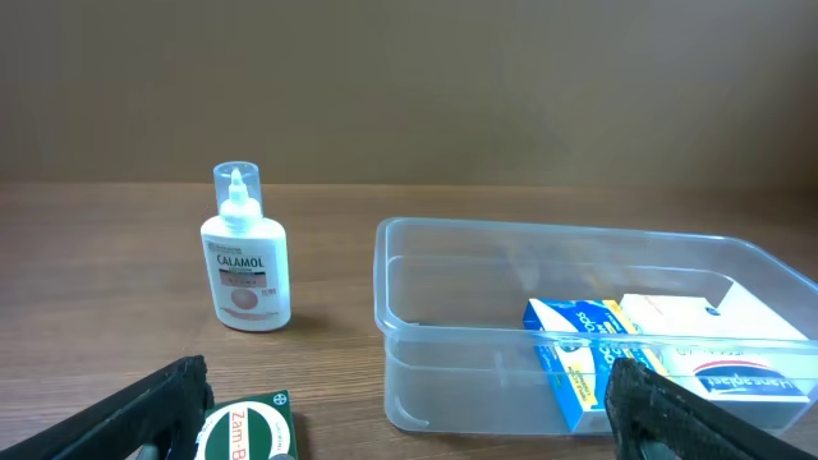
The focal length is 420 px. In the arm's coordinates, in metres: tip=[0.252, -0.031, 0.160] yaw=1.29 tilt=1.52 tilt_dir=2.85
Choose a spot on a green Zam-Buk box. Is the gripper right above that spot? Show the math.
Green Zam-Buk box: pixel (248, 428)
Going straight down, the gripper lands: below the image
Offset right in the image ~ -0.079 m
Offset up in the image ~ 0.086 m
Image right, in the arm's axes = (cos(yaw), sin(yaw)) = (cos(1.29), sin(1.29)) = (0.277, 0.961)
Image up, in the arm's axes = (-sin(yaw), cos(yaw)) = (-0.961, 0.277)
Move = offset right * image right + offset up * image up = -0.079 * (0.277, 0.961) + 0.086 * (-0.961, 0.277) = (-0.105, -0.052) m
Goal = tip + move = (0.252, -0.031) + (-0.105, -0.052) = (0.147, -0.083) m
Distance to move = sqrt((-0.105)**2 + (-0.052)**2) = 0.117 m
Lined up (within 0.02 m)? 0.117 >= 0.02, so no
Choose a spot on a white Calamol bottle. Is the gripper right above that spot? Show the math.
White Calamol bottle: pixel (243, 237)
Going straight down, the gripper lands: below the image
Offset right in the image ~ -0.110 m
Offset up in the image ~ 0.189 m
Image right, in the arm's axes = (cos(yaw), sin(yaw)) = (cos(1.29), sin(1.29)) = (0.277, 0.961)
Image up, in the arm's axes = (-sin(yaw), cos(yaw)) = (-0.961, 0.277)
Move = offset right * image right + offset up * image up = -0.110 * (0.277, 0.961) + 0.189 * (-0.961, 0.277) = (-0.212, -0.053) m
Goal = tip + move = (0.252, -0.031) + (-0.212, -0.053) = (0.040, -0.084) m
Distance to move = sqrt((-0.212)**2 + (-0.053)**2) = 0.219 m
Lined up (within 0.02 m)? 0.219 >= 0.02, so no
